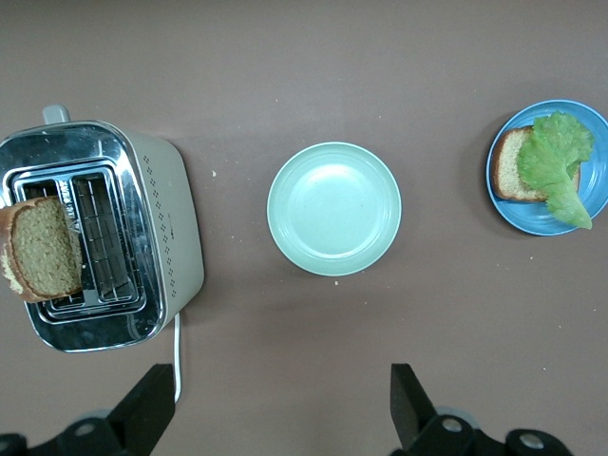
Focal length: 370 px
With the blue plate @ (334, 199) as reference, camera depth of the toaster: closer.
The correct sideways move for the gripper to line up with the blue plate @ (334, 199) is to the right.
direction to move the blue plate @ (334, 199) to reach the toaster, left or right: left
